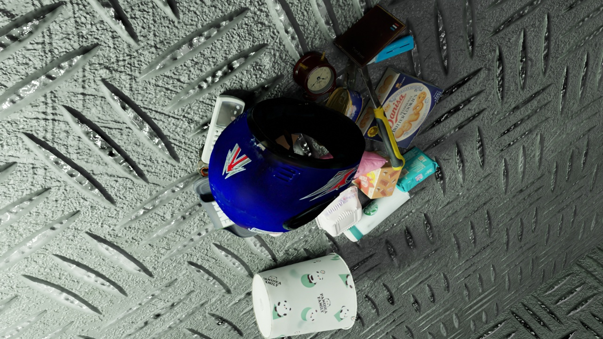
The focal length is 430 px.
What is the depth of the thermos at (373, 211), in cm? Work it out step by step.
Edges: (346, 237), (401, 191)
Actual size across the view ≈ 21.5 cm
Apparent size = √((401 - 346)² + (237 - 191)²) = 72 px
Distance = focal length · actual size / apparent size = 430 · 21.5 / 72 = 128.4 cm
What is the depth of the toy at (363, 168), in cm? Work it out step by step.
Edges: (320, 158), (381, 156)
Actual size across the view ≈ 14.7 cm
Apparent size = √((381 - 320)² + (158 - 156)²) = 61 px
Distance = focal length · actual size / apparent size = 430 · 14.7 / 61 = 103.6 cm
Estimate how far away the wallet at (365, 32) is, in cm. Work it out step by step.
Edges: (346, 55), (391, 13)
Actual size across the view ≈ 12.6 cm
Apparent size = √((391 - 346)² + (55 - 13)²) = 62 px
Distance = focal length · actual size / apparent size = 430 · 12.6 / 62 = 87.4 cm
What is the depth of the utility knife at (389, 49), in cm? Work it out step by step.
Edges: (367, 64), (414, 46)
Actual size across the view ≈ 10.9 cm
Apparent size = √((414 - 367)² + (64 - 46)²) = 50 px
Distance = focal length · actual size / apparent size = 430 · 10.9 / 50 = 93.7 cm
